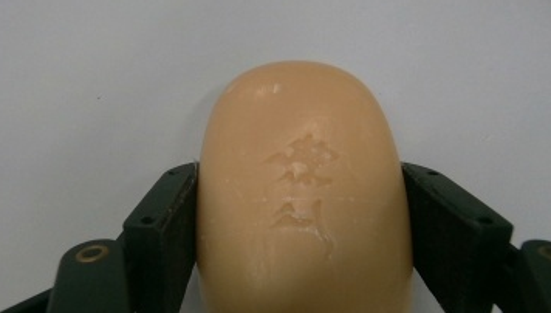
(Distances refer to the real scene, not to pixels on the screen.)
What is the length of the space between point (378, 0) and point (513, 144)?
0.075m

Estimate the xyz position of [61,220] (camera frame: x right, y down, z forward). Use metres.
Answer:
(-0.071, 0.021, 0.107)

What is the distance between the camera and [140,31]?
0.435 ft

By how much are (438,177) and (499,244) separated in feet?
0.078

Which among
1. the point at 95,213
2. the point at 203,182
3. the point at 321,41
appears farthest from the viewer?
the point at 321,41

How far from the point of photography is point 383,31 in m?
0.135

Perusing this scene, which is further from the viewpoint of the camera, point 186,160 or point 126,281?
point 186,160

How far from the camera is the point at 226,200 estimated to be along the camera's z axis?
0.077 meters

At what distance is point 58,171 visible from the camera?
0.369 feet

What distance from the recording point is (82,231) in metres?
0.106

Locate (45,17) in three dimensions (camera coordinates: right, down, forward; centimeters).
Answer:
(-9.4, -5.6, 13.4)

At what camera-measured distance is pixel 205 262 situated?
0.254 feet

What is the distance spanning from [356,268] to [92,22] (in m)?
0.135

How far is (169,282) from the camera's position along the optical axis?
2.68 inches

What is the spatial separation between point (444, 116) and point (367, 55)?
0.036 m

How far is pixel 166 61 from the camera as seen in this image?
128 millimetres

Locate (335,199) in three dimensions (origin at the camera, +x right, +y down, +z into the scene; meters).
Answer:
(0.013, 0.010, 0.075)

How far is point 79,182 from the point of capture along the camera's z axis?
111 mm

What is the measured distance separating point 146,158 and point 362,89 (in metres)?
0.074

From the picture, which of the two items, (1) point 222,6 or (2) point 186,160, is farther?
(1) point 222,6

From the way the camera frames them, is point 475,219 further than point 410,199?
No

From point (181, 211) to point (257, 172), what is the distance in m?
0.019

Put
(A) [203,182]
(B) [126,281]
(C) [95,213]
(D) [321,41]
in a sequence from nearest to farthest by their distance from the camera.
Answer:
(B) [126,281], (A) [203,182], (C) [95,213], (D) [321,41]
